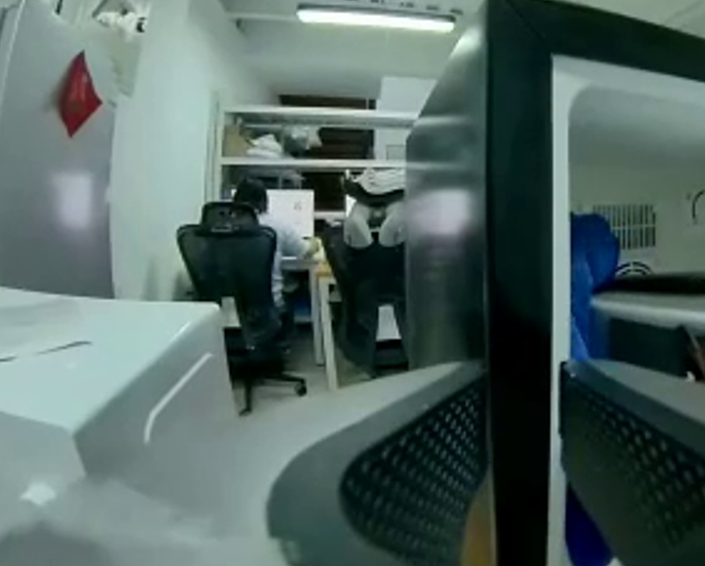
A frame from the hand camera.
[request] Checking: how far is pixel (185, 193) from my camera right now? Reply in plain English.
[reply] 2.69m.
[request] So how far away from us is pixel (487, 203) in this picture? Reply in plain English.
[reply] Depth: 0.10m.
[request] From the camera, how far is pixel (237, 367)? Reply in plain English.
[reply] The depth is 2.45m.
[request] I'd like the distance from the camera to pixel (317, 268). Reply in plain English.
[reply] 2.34m.
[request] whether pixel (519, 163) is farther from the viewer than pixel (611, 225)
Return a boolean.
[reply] false
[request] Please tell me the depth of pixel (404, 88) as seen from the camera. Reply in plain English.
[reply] Around 3.60m.
